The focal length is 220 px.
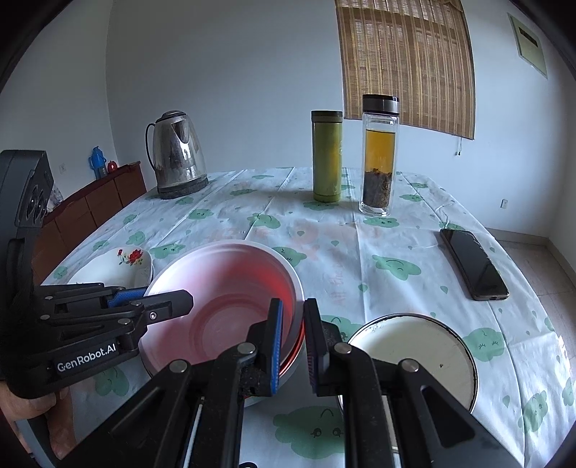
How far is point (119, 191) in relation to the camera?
1701 mm

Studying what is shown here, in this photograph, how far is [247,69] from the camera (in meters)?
1.299

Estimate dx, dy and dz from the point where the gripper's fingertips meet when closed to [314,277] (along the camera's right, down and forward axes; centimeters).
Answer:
(2.8, -0.2, 13.0)

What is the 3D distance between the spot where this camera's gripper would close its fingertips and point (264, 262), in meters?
0.046

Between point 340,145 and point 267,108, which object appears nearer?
point 340,145

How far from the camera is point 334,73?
1.243 metres

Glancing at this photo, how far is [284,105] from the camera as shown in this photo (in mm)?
1451

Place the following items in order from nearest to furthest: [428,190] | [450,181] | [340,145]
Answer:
[340,145]
[428,190]
[450,181]

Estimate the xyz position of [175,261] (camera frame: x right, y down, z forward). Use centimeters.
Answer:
(-8.9, 1.1, 15.6)

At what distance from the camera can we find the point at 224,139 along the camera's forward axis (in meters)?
1.681

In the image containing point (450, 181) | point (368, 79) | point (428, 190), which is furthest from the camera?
point (450, 181)

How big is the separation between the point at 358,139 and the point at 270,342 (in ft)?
5.777

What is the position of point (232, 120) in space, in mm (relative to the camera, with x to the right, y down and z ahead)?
(-476, -1056, 1573)

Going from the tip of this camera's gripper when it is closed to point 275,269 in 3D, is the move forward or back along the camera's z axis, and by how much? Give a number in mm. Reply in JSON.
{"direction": "forward", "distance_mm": 25}

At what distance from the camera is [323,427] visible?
0.121m

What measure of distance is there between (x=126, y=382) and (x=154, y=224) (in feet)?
1.182

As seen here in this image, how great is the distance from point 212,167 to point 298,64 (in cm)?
117.5

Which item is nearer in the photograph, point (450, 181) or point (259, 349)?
point (259, 349)

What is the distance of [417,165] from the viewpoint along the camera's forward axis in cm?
149.6

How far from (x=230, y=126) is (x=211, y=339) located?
1861mm

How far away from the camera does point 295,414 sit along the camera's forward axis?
0.431ft

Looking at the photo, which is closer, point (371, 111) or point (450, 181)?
point (371, 111)

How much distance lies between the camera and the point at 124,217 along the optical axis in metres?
0.480

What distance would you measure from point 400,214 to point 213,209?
37.6cm

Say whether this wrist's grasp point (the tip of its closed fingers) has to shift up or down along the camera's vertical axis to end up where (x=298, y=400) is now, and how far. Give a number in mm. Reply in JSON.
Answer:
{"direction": "down", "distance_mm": 82}

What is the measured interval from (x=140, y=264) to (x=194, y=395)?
9.50 inches

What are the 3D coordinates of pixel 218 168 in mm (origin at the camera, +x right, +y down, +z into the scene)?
(-648, -716, 1842)
